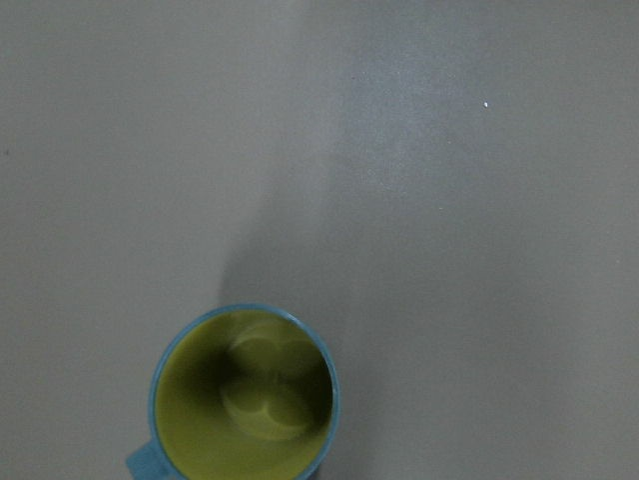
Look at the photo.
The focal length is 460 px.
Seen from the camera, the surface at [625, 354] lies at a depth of 28.9cm.
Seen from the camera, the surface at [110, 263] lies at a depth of 31.5cm.
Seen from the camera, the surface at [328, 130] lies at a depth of 32.6cm.
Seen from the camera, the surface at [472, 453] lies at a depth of 28.2cm.
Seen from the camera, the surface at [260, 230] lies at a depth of 31.4cm.
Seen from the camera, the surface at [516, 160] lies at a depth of 31.5cm.
